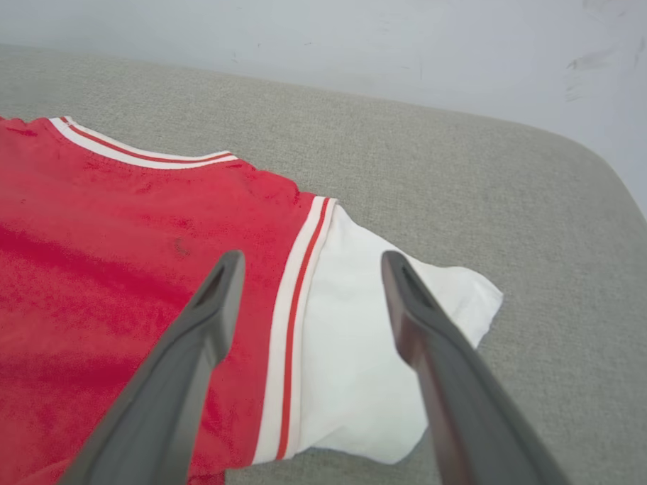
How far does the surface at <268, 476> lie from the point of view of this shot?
about 159 millimeters
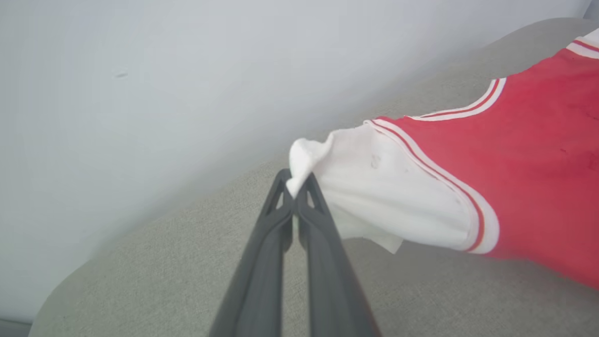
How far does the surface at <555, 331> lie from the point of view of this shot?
about 193 millimeters
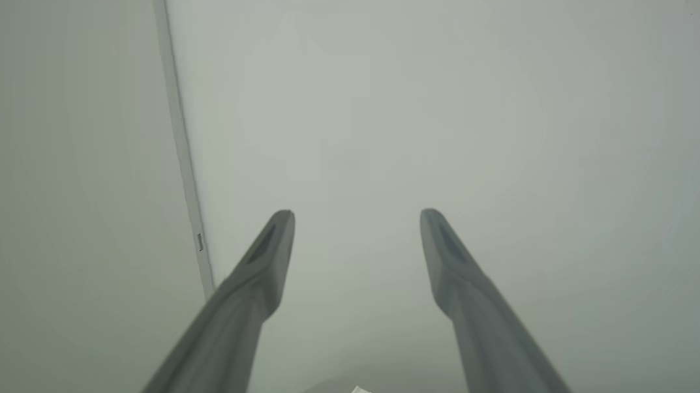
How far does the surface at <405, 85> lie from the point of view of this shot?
about 529 millimeters
